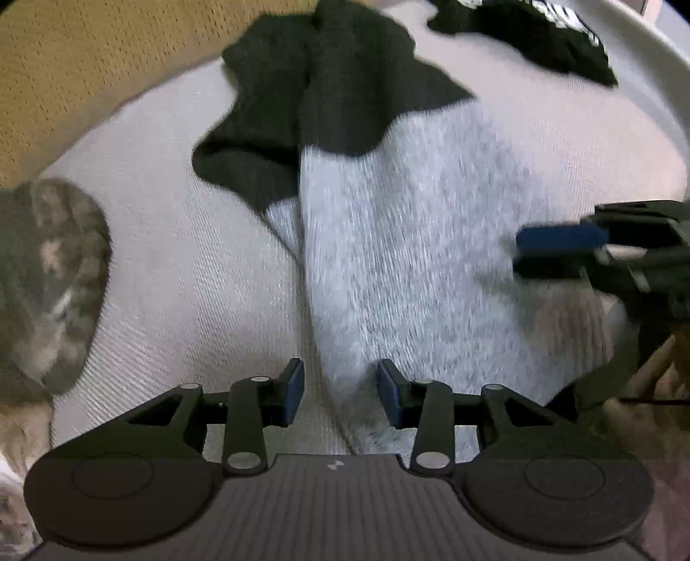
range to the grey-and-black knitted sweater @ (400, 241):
7.8 inches
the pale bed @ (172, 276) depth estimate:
9.6 inches
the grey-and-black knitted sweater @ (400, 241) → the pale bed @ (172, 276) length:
7.3 inches
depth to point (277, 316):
8.7 inches
